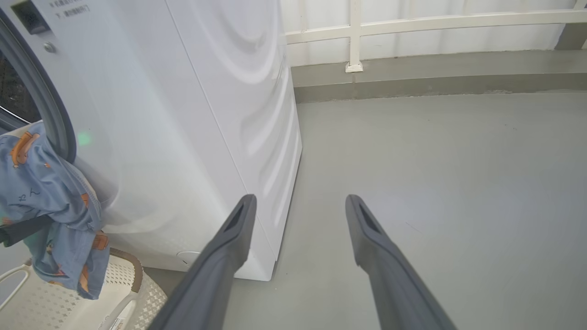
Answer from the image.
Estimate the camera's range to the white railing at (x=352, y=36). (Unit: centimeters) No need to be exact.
about 81 centimeters
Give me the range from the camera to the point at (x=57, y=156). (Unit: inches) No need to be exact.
about 10 inches
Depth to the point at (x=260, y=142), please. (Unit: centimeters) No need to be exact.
about 35 centimeters
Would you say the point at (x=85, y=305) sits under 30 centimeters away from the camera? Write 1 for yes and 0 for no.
0
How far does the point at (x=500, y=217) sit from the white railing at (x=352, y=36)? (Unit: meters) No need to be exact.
about 0.72 meters
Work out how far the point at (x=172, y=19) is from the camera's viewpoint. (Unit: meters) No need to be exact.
about 0.17 meters
